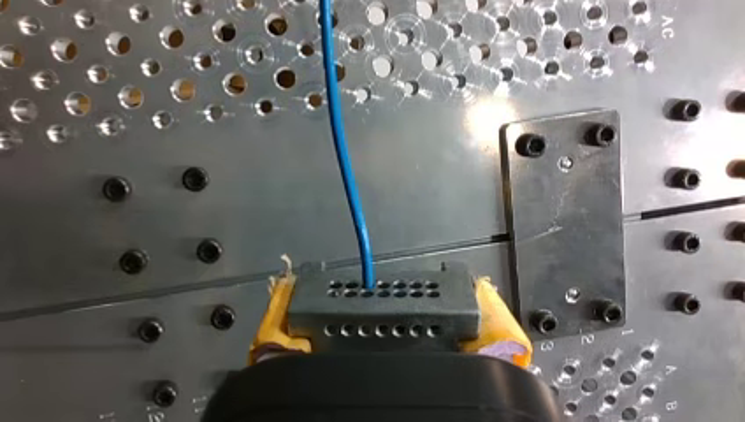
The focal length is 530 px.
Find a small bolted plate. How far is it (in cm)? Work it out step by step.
Location: (564, 201)
Endpoints: (560, 116), (567, 335)
Size in pixels = sqrt((567 - 560)^2 + (335 - 116)^2) = 219 px
Real size: about 10.0 cm
Distance = focal length * real size / size in pixels = 530 * 10.0 / 219 = 24.2 cm
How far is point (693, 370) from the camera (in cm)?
26.3
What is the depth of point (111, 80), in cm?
20.5
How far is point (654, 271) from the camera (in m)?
0.249
